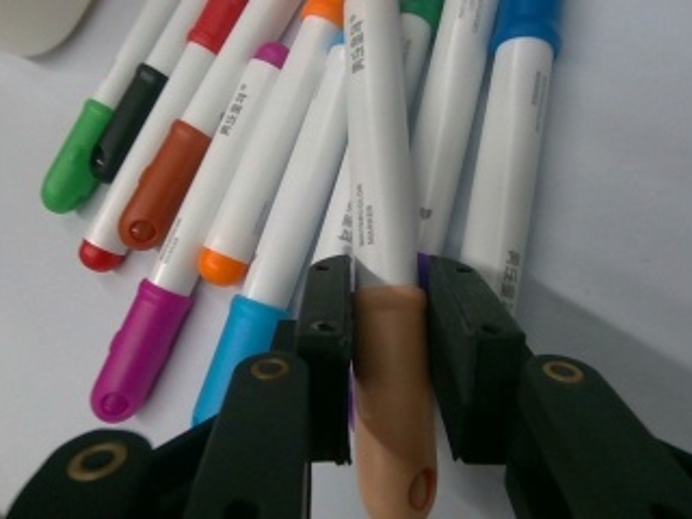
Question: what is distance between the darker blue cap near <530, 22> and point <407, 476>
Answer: 11.6 cm

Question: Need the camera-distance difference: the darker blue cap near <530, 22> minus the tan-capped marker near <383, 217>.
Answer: 3.3 cm

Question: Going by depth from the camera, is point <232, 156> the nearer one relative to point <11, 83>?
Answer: Yes

